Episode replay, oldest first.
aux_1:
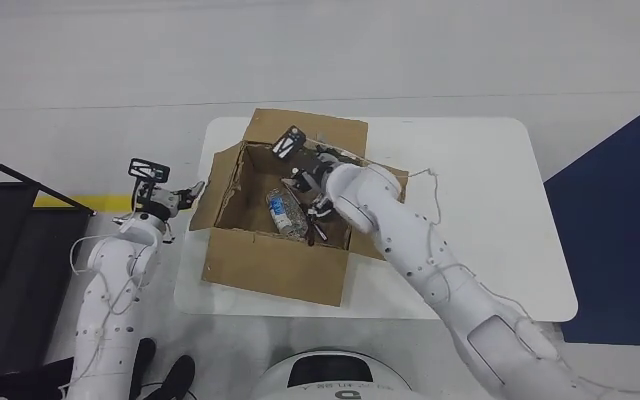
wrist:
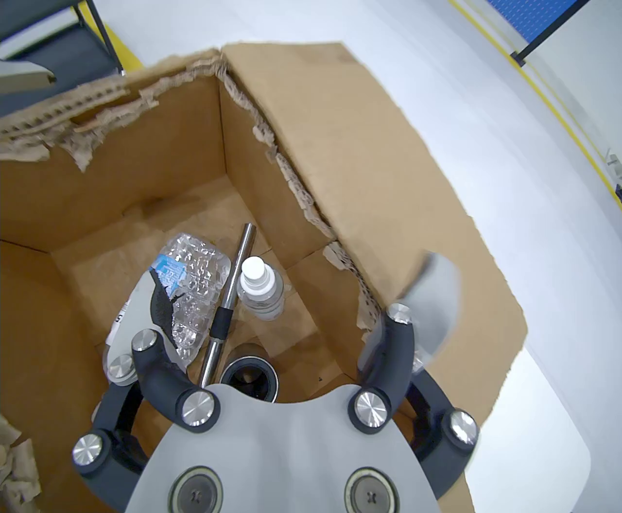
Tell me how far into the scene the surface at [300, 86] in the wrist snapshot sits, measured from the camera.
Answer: 16.5 centimeters
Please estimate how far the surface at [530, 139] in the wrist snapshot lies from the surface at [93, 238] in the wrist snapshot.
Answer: 236.1 centimeters
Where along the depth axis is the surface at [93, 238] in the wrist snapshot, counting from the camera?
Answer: 24.9 centimeters
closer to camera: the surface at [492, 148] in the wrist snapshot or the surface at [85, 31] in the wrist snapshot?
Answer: the surface at [85, 31] in the wrist snapshot
